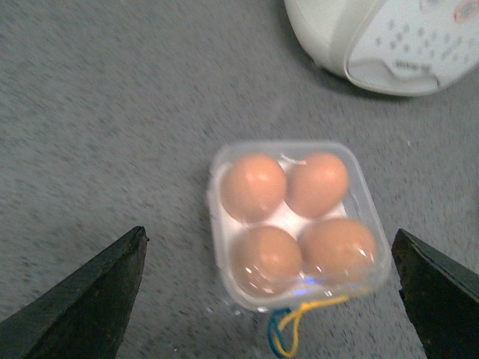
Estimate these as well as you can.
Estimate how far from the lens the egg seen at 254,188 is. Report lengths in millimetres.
174 millimetres
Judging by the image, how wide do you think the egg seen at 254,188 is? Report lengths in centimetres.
3.7 centimetres
